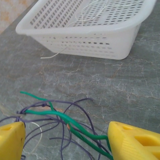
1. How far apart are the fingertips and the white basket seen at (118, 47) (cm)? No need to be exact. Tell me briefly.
About 16 cm straight-line.
